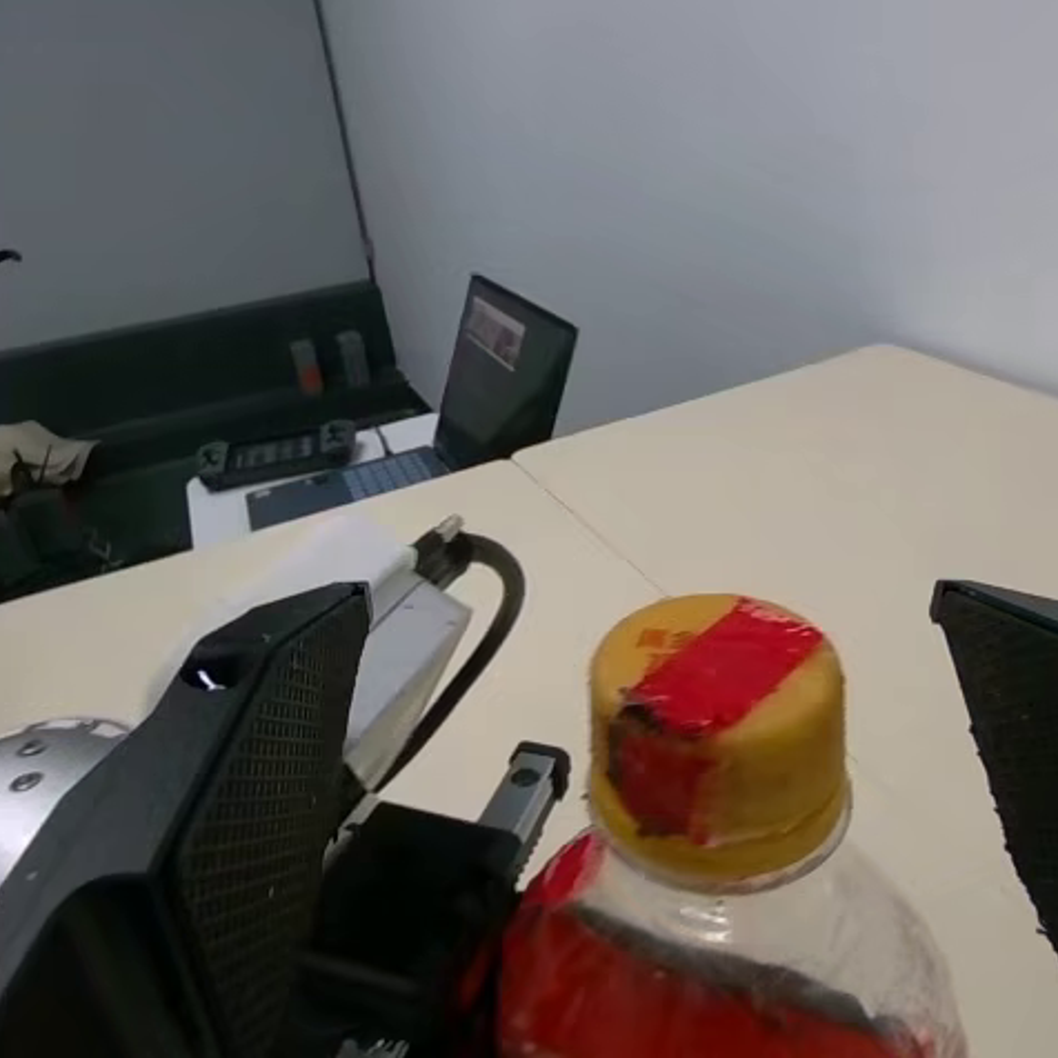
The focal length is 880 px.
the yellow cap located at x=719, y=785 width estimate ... 2.5 cm
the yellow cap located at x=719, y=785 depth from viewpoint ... 8.3 cm
